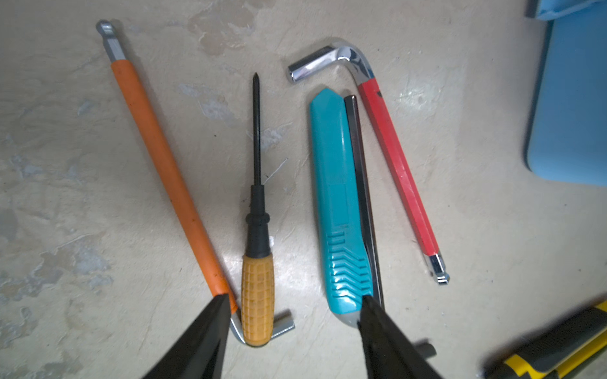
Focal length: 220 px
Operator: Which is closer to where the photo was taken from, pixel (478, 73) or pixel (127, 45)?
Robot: pixel (127, 45)
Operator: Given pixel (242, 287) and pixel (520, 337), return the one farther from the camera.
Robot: pixel (520, 337)
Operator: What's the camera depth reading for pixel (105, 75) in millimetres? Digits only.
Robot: 121
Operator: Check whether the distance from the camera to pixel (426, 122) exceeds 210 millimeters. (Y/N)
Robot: N
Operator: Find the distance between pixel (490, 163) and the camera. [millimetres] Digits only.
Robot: 177
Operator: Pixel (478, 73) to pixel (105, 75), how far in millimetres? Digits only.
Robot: 250
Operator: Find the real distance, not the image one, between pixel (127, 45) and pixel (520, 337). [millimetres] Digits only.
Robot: 370
